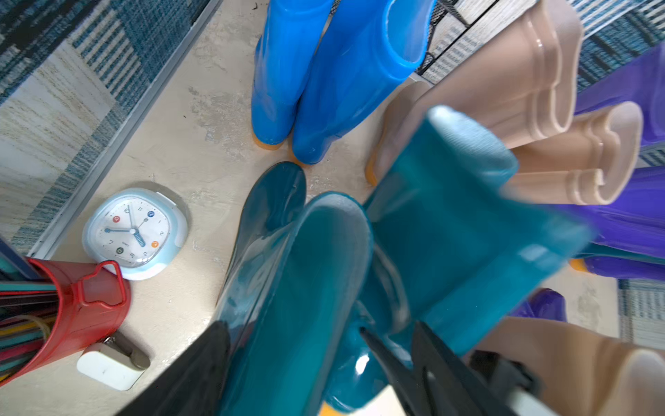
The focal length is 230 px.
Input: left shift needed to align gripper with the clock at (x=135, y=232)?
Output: Yes.
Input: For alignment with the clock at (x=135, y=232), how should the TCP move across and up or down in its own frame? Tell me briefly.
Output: It's 23.0 cm to the left and 7.4 cm down.
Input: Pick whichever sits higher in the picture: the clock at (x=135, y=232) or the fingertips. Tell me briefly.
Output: The clock at (x=135, y=232) is higher in the picture.
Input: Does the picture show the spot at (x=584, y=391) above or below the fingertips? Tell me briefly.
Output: In the picture, the spot at (x=584, y=391) is below the fingertips.
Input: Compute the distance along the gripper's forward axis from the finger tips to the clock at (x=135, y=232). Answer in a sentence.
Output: The fingertips would draw even with the clock at (x=135, y=232) after a forward move of 18.0 cm.
